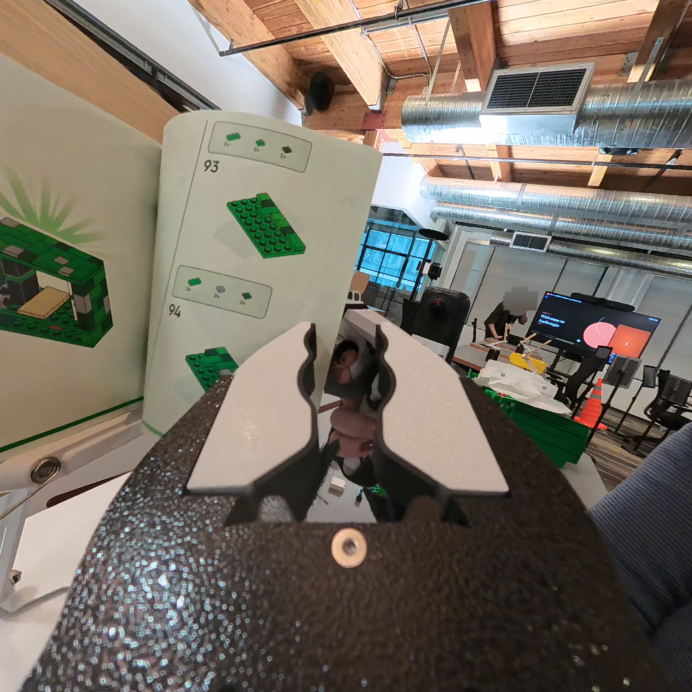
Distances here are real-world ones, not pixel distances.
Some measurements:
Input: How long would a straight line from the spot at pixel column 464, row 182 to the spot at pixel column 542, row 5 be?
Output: About 8.2 ft.
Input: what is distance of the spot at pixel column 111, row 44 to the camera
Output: About 8.5 ft.
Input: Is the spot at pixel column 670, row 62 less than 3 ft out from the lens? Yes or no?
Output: No.
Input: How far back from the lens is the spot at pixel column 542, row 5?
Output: About 7.6 ft.
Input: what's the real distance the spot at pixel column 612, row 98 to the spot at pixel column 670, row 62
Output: About 2.9 ft.
